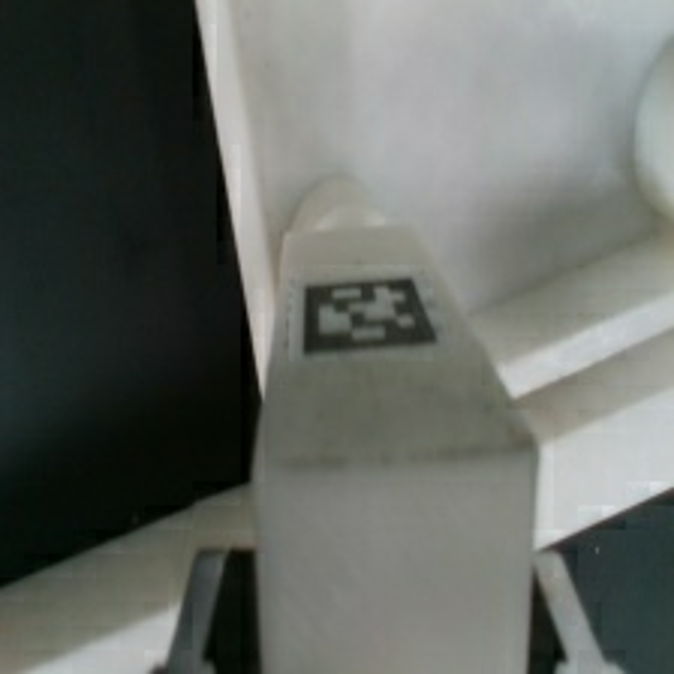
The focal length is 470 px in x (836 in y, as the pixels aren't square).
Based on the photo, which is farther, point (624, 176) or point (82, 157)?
point (624, 176)

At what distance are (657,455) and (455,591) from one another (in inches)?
4.47

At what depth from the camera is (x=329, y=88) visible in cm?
13.7

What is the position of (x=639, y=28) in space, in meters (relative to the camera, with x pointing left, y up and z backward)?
(-0.091, 0.052, -0.145)

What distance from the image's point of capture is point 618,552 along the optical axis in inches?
7.36

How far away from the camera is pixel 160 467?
15.2 centimetres

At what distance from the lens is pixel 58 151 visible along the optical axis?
0.130 metres

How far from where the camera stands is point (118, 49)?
128mm

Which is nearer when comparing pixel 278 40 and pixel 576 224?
pixel 278 40

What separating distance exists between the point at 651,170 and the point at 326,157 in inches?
4.02

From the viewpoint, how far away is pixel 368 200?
0.141 metres

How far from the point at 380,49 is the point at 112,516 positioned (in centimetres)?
11.6

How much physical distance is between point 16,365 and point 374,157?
4.36 inches

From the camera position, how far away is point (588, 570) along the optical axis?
0.187 m

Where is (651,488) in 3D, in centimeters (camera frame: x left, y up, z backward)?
(-9.4, -2.7, -14.5)

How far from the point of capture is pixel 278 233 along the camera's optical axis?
14.2cm
